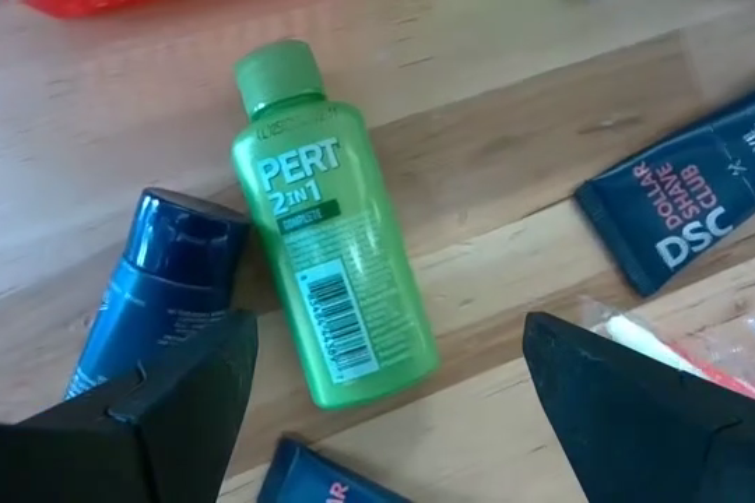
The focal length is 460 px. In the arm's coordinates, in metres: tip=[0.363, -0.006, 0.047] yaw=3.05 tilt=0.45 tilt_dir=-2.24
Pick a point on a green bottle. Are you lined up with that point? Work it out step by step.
Green bottle: at (332, 252)
Spot straight below the gripper: (379, 330)
Gap right in the image ≈ -0.012 m
Gap up in the image ≈ 0.020 m
Image right, in the arm's axes = (cos(yaw), sin(yaw)) = (cos(3.05), sin(3.05)) = (-0.996, 0.091)
Image up, in the arm's axes = (-sin(yaw), cos(yaw)) = (-0.091, -0.996)
Move = gap right × image right + gap up × image up = -0.012 × (-0.996, 0.091) + 0.020 × (-0.091, -0.996) = (0.010, -0.021) m
New position = tip + move = (0.363, -0.006) + (0.010, -0.021) = (0.373, -0.027) m
Distance to move = √(0.010² + (-0.021)²) = 0.023 m
Lined up (within 0.02 m)? 0.023 ≥ 0.02, so no
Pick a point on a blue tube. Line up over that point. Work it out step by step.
Blue tube: at (155, 285)
Spot straight below the gripper: (379, 330)
Gap right in the image ≈ -0.054 m
Gap up in the image ≈ 0.012 m
Image right, in the arm's axes = (cos(yaw), sin(yaw)) = (cos(3.05), sin(3.05)) = (-0.996, 0.091)
Image up, in the arm's axes = (-sin(yaw), cos(yaw)) = (-0.091, -0.996)
Move = gap right × image right + gap up × image up = -0.054 × (-0.996, 0.091) + 0.012 × (-0.091, -0.996) = (0.053, -0.017) m
New position = tip + move = (0.363, -0.006) + (0.053, -0.017) = (0.416, -0.023) m
Distance to move = √(0.053² + (-0.017)²) = 0.056 m
Lined up to begin with (within 0.02 m)? 0.056 ≥ 0.02, so no
